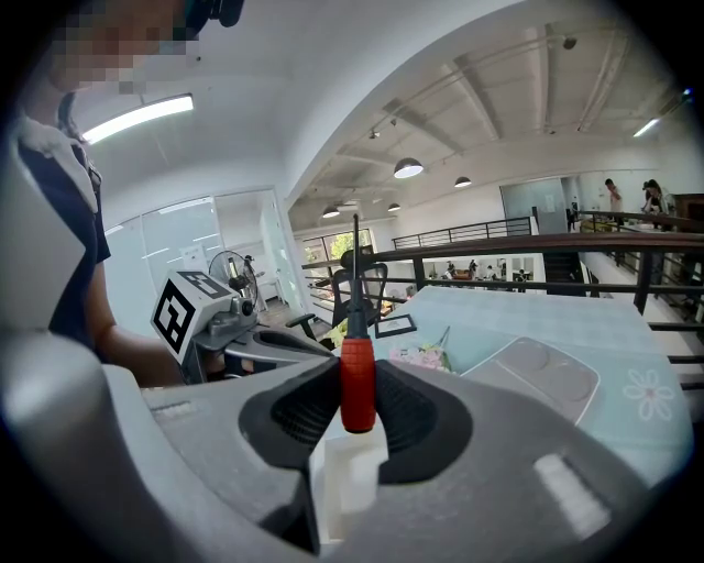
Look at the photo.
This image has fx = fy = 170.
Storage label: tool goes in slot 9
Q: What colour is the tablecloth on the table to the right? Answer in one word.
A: Blue
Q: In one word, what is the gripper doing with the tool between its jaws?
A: Holding
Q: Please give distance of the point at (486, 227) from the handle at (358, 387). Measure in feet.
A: 21.3
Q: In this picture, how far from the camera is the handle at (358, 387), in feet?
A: 0.3
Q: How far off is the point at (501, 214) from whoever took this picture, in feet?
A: 14.0
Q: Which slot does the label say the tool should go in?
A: Slot 9
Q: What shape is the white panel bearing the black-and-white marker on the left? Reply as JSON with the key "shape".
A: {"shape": "square"}
